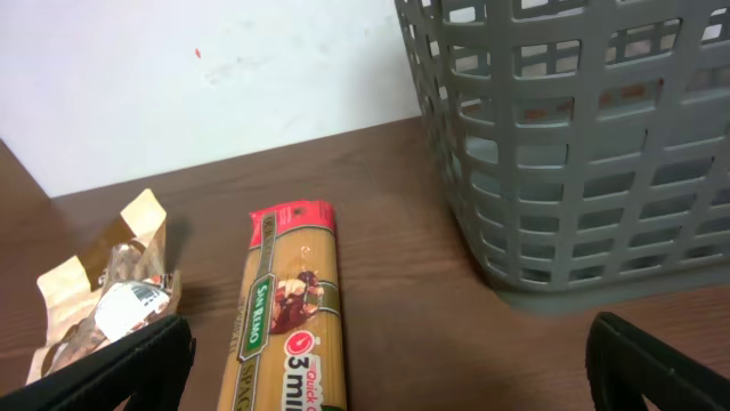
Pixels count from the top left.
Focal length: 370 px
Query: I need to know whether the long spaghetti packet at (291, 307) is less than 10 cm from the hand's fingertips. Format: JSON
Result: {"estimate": false}
